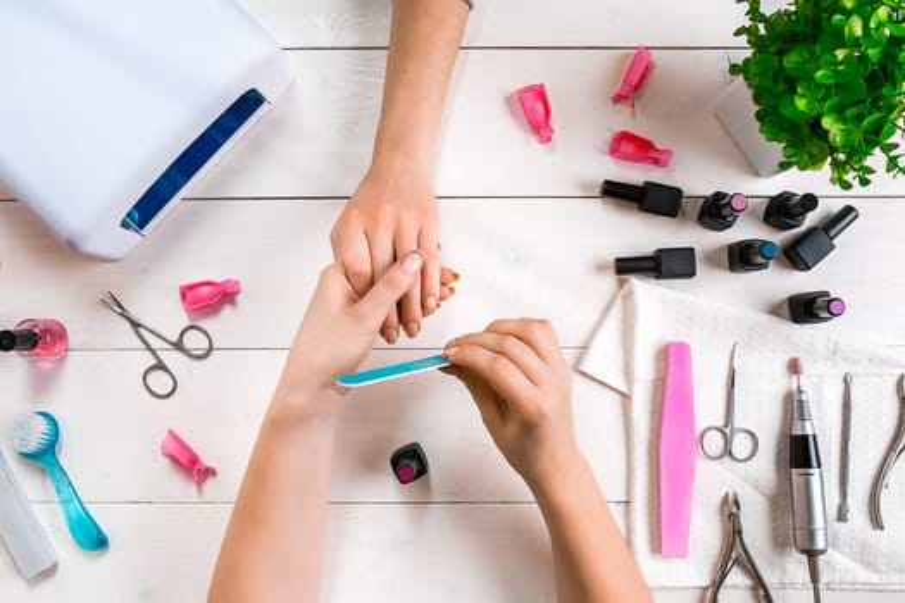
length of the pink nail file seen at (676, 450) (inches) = 7.2
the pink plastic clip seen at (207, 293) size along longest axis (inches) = 2.1
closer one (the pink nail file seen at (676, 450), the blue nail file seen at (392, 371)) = blue nail file
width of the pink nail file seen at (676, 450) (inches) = 1.2
